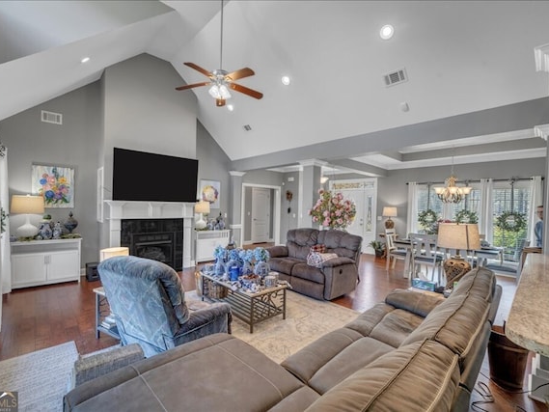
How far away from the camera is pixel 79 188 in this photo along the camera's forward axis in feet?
16.7

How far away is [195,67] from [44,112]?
11.8ft

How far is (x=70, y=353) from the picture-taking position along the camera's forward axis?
2.47 m

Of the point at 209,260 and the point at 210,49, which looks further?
the point at 209,260

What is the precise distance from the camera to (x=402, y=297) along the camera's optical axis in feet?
8.74

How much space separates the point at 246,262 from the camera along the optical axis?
3.37 metres

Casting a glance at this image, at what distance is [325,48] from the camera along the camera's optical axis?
3.79 metres

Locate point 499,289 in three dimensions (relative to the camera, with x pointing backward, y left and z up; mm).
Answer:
(-2210, -1811, -678)

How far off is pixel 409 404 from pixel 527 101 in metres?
3.96

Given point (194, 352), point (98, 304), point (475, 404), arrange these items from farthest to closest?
point (98, 304)
point (475, 404)
point (194, 352)

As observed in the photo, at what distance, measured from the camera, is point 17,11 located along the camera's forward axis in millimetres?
2422

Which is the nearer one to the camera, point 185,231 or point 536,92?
point 536,92

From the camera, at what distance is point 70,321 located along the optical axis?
3.13 meters

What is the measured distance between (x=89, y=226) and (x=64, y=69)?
291 centimetres

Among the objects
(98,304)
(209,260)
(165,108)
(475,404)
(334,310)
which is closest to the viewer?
(475,404)

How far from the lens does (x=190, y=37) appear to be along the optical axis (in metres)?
4.66

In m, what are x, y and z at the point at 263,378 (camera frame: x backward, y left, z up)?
(-1.39, 0.06, -0.91)

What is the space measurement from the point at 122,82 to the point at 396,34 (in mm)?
4723

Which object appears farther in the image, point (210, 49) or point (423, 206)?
point (423, 206)

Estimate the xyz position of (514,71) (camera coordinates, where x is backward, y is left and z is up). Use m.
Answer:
(-3.01, -2.63, 1.47)

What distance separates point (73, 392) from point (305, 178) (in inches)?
200

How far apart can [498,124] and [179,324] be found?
4.20 m

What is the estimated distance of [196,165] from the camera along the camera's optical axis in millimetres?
5905
